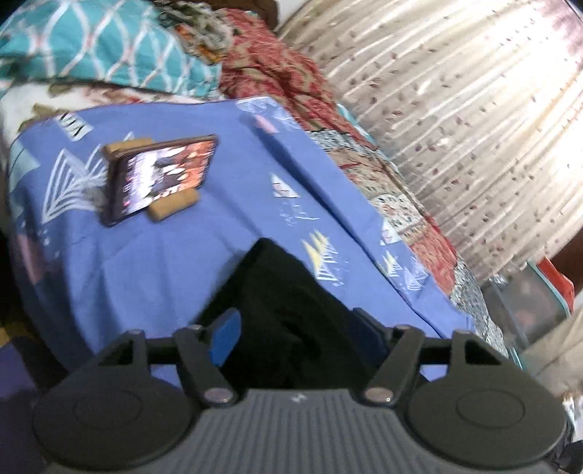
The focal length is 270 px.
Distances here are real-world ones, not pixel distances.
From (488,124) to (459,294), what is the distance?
985 millimetres

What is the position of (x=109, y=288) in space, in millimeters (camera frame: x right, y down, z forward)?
(-150, 30, 177)

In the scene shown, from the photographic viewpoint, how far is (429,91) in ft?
3.713

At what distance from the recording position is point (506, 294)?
1.289 m

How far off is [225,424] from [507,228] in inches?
70.91

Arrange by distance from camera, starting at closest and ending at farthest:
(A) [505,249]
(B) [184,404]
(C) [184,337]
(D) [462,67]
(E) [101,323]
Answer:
(B) [184,404] → (C) [184,337] → (E) [101,323] → (D) [462,67] → (A) [505,249]

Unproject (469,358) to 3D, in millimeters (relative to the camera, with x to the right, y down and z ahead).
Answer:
(57, 36, 72)

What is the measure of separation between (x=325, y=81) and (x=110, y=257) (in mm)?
1245

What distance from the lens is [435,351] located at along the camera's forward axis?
78mm

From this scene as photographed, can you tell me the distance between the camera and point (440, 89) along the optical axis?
110.9 centimetres

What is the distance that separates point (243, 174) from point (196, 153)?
16.6 cm

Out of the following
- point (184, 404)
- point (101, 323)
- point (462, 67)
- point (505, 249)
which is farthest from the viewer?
point (505, 249)

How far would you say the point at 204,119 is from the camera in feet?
1.577

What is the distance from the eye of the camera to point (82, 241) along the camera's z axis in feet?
0.588

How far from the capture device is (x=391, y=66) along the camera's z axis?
113.8cm

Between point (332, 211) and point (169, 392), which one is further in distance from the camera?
point (332, 211)

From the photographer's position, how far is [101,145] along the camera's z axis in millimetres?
242

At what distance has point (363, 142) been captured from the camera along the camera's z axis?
45.92 inches

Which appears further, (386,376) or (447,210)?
(447,210)

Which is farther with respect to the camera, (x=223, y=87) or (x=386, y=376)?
(x=223, y=87)

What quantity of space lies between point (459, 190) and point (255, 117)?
1.235 meters

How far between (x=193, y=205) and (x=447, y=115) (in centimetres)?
141.5

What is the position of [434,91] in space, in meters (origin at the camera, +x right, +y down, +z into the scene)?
(0.714, -0.838, 1.124)
